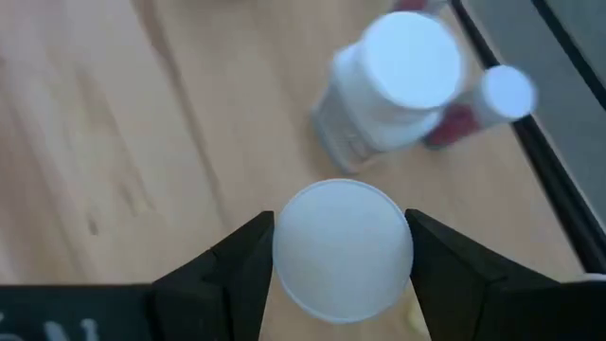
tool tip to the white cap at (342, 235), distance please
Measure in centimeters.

1.6

